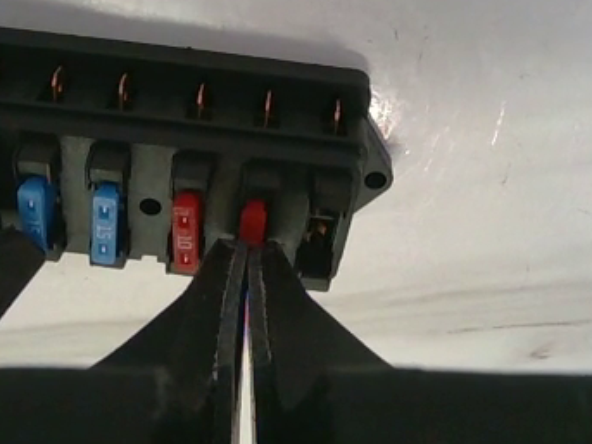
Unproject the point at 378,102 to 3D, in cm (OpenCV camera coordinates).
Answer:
(2.0, -2.9, 16.4)

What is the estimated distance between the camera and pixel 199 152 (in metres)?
0.143

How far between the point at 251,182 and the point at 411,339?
104 mm

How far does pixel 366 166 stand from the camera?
0.163m

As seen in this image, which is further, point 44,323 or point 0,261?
point 44,323

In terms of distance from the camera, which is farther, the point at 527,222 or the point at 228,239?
the point at 527,222

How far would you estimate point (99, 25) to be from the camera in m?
0.149

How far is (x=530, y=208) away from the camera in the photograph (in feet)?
0.613

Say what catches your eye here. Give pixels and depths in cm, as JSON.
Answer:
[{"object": "red fuse", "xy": [254, 218], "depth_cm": 14.7}, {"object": "fuse box", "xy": [159, 107], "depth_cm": 14.6}]

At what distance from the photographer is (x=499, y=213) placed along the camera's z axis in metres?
0.188

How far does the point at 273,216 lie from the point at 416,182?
0.047 metres

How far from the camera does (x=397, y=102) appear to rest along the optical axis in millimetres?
164

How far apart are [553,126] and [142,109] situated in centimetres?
10.0

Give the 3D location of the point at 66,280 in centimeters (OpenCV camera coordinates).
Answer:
(-7.0, 1.8, 20.4)

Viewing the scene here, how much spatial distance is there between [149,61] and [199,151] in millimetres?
24

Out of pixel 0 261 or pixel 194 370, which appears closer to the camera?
pixel 194 370

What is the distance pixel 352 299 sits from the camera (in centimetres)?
21.1

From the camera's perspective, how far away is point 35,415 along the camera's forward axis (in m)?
0.032
